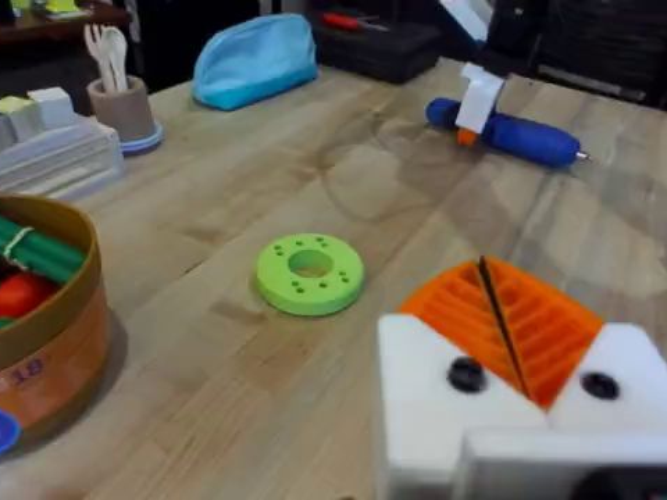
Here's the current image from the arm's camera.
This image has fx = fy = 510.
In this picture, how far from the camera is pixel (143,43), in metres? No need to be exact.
roughly 2.49 m
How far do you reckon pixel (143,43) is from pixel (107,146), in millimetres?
roughly 2262 mm
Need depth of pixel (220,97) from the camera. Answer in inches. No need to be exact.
roughly 27 in
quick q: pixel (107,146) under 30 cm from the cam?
no
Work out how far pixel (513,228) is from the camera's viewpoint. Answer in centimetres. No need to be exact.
roughly 51 cm
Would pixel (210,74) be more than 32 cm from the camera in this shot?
yes
